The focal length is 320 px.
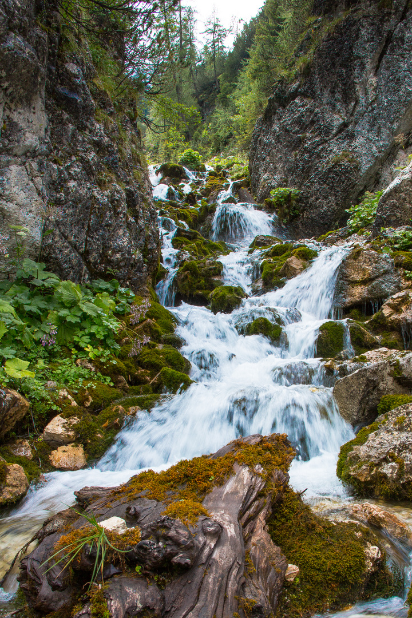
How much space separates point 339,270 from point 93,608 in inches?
351

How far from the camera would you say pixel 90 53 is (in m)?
7.42

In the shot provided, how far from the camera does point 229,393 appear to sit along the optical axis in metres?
5.56

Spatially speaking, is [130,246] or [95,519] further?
[130,246]

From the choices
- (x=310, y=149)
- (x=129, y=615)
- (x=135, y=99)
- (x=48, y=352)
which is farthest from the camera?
(x=310, y=149)

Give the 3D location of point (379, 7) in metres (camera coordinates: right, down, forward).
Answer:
(6.83, -11.85, 12.40)

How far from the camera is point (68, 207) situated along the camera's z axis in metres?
6.19

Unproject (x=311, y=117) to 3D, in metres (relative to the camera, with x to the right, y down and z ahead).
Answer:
(4.90, -8.94, 14.72)

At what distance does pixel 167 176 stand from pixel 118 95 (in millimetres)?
15256

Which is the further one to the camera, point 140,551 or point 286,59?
point 286,59

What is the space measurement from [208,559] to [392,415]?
2.92 m

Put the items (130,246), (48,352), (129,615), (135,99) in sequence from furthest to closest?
(135,99) > (130,246) > (48,352) > (129,615)

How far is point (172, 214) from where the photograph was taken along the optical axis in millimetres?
16016

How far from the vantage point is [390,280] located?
7.86 m

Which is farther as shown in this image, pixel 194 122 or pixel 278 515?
pixel 194 122

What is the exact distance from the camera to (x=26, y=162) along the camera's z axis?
17.8 feet

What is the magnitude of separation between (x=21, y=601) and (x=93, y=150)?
7580 millimetres

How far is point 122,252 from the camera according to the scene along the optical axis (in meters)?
7.61

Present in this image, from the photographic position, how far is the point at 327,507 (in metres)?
2.90

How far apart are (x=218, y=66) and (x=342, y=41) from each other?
34.1m

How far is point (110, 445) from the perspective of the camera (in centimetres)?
450

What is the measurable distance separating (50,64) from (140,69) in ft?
12.3

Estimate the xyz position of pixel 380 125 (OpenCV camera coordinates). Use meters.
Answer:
(6.97, -7.36, 12.61)
